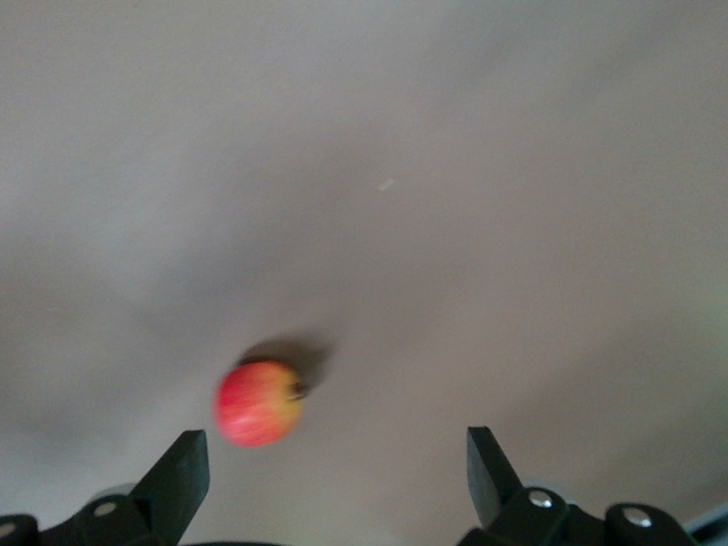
distance from fingertips to the red fruit (cm) ... 25.0
